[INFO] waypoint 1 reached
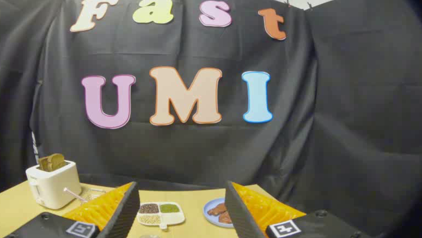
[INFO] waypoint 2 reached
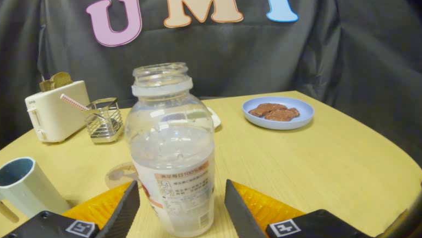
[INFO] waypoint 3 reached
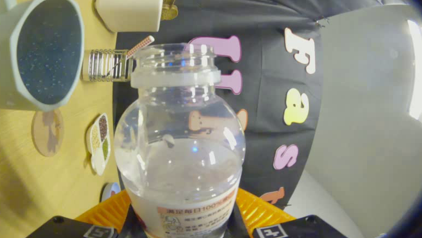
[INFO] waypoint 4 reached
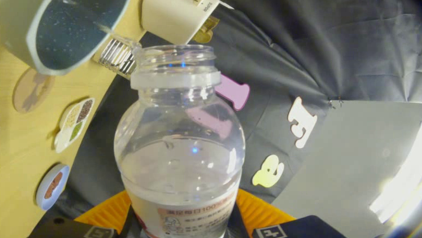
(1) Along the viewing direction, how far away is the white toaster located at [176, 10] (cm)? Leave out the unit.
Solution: 31
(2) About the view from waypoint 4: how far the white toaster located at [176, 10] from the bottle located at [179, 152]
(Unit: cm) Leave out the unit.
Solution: 38
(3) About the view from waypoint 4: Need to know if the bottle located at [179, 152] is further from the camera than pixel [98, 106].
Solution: No.
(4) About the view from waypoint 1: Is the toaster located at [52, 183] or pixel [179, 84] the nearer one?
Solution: toaster located at [52, 183]
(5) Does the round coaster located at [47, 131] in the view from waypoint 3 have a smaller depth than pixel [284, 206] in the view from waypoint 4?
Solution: Yes.
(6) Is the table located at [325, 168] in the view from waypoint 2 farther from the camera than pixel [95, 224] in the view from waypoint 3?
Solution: Yes.
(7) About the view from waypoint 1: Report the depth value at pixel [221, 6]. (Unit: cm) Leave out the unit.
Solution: 89
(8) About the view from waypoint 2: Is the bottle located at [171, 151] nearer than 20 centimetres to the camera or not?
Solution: Yes.
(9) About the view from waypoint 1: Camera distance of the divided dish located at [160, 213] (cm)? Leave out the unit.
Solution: 48
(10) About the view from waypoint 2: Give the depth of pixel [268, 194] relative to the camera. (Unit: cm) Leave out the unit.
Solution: 21
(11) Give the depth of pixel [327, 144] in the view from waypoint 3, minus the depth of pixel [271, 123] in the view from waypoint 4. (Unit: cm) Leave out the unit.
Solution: 35
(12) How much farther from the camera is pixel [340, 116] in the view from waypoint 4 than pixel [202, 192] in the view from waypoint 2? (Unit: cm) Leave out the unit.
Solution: 118
